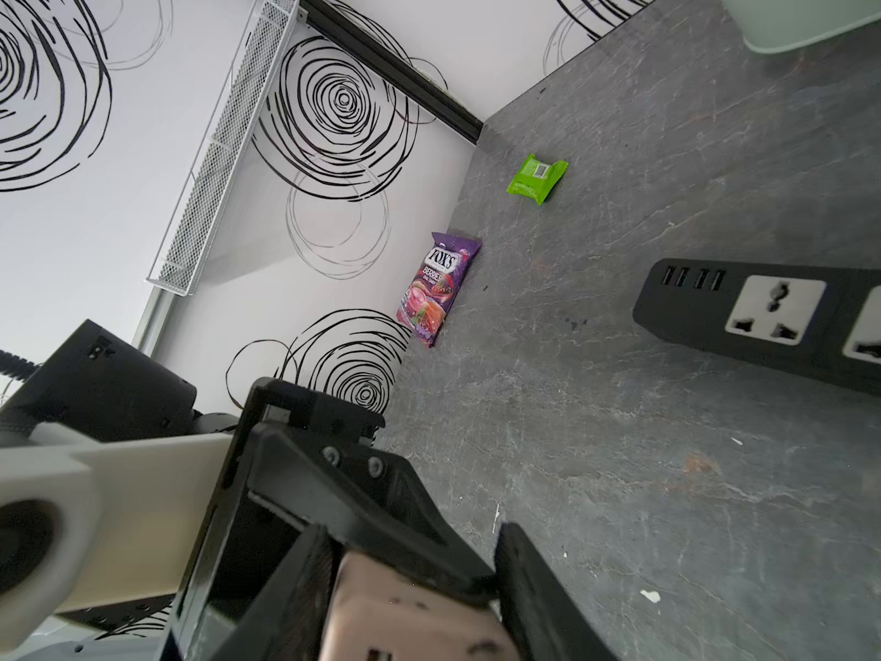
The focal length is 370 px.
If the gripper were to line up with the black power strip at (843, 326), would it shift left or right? Right.
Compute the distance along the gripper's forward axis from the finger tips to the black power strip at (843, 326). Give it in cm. 9.8 centimetres.
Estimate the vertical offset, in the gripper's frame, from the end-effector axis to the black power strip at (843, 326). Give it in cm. 1.0 centimetres up.
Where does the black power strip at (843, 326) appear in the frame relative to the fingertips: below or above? Above.
